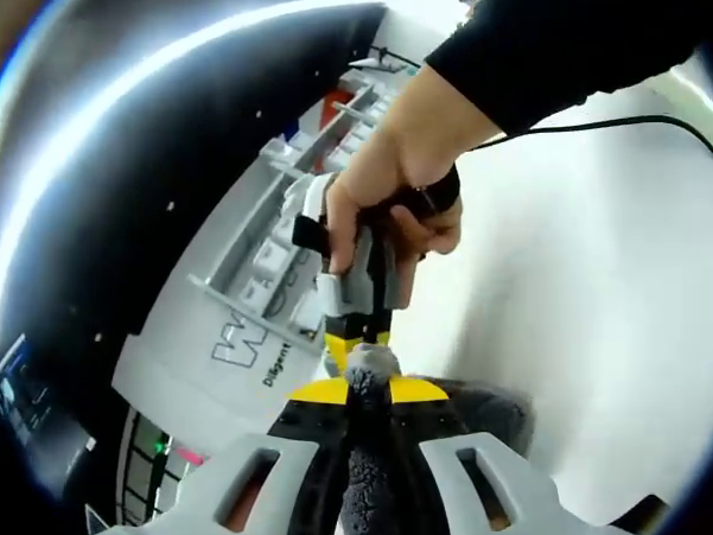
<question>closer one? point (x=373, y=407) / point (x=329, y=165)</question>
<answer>point (x=373, y=407)</answer>
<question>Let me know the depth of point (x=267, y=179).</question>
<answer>roughly 327 centimetres</answer>
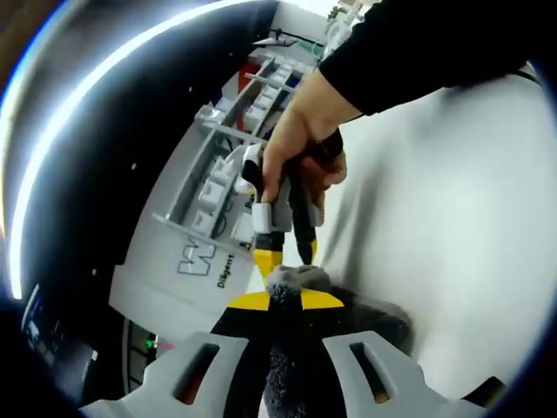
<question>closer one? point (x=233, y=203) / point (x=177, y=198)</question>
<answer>point (x=177, y=198)</answer>
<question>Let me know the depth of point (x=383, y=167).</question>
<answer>roughly 21 centimetres</answer>
